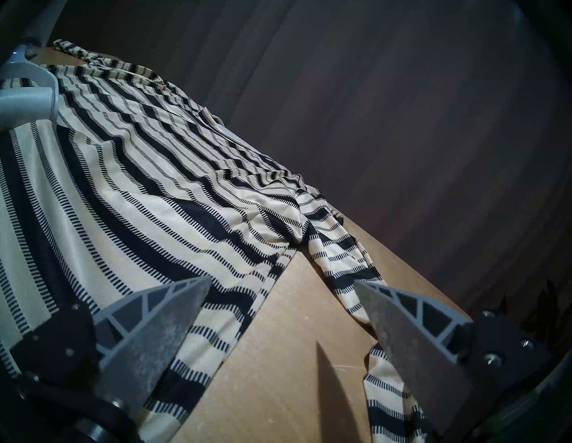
[request] What's the spatial distance between the spot at pixel (219, 403) and the spot at pixel (332, 31)? Give it in inches. Format: JSON
[reply] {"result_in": 46.8}
[request] Who's farther from the camera here, the spot at pixel (264, 174) or the spot at pixel (186, 361)? Format: JSON
[reply] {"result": "spot at pixel (264, 174)"}
[request] How much more distant from the viewpoint is the spot at pixel (340, 317) than the spot at pixel (219, 403)? Give it in inches. Format: JSON
[reply] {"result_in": 3.5}
[request] Tell me: the spot at pixel (225, 9) or the spot at pixel (170, 267), which is nearer the camera? Format: JSON
[reply] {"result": "spot at pixel (170, 267)"}
[request] Could you estimate how far the spot at pixel (332, 31) is from the camera? Give it in inches. Format: JSON
[reply] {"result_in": 32.4}
[request] dist the spot at pixel (225, 9) to the spot at pixel (264, 174)? Give it in inches. Format: JSON
[reply] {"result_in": 47.4}
